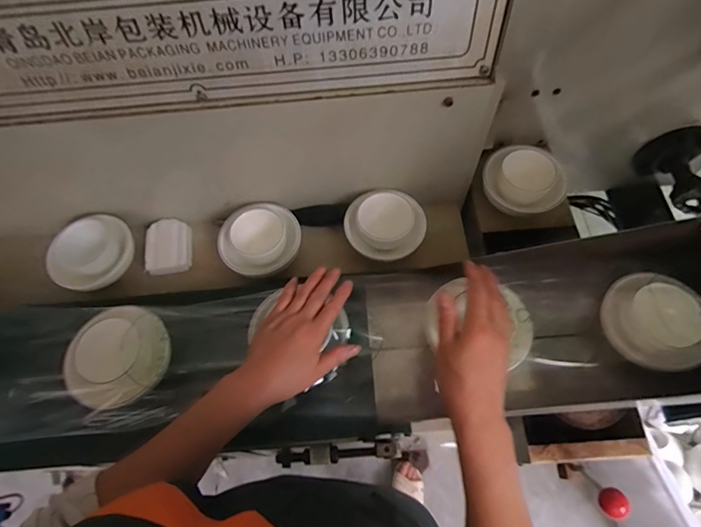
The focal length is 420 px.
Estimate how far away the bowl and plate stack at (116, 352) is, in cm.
47.8
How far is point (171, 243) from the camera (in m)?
0.612
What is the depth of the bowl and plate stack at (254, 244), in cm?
60.4
